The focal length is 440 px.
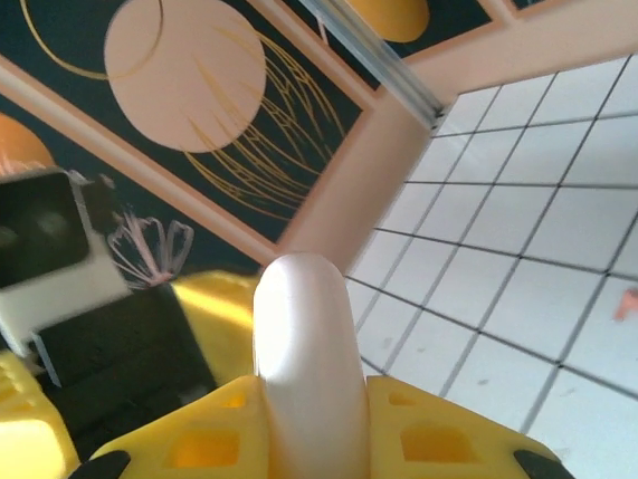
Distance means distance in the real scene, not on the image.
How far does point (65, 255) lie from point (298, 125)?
659 millimetres

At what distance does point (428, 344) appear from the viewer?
0.547 metres

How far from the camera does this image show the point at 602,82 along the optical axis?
0.567m

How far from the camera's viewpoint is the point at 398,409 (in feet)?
0.248

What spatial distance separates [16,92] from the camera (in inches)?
23.78

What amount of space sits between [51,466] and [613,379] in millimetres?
418

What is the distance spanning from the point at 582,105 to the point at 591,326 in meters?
0.313

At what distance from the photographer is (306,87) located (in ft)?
2.601

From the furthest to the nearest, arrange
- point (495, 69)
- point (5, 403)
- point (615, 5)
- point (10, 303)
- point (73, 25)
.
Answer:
point (495, 69) > point (73, 25) > point (615, 5) > point (10, 303) > point (5, 403)

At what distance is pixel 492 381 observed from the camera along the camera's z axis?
0.455 metres

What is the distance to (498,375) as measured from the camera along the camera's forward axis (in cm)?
45.4

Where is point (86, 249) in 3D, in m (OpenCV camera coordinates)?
(-0.096, 0.004, 0.180)

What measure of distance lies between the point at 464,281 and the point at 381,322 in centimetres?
13.7

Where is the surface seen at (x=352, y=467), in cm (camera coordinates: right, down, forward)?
(0.6, 3.8, 7.4)

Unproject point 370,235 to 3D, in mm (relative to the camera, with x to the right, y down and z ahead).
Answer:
(91, -8, 790)

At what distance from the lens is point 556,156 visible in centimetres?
55.9

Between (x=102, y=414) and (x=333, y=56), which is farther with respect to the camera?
(x=333, y=56)

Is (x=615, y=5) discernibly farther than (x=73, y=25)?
No

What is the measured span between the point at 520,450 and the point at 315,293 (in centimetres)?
4.7

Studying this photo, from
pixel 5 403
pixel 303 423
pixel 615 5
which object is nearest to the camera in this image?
pixel 303 423

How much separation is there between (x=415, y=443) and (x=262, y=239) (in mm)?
727

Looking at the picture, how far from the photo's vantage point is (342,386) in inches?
3.19
